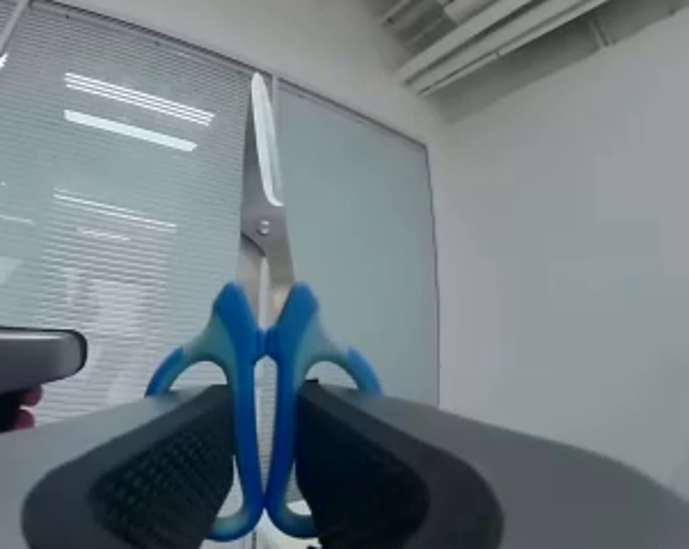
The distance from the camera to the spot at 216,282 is 1142 millimeters.
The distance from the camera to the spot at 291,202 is 1375 millimeters.
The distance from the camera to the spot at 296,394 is 103 millimeters.
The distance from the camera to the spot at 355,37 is 1741 millimeters.
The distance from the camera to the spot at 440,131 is 2142 millimeters.
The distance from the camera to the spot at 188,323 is 1070 millimeters.
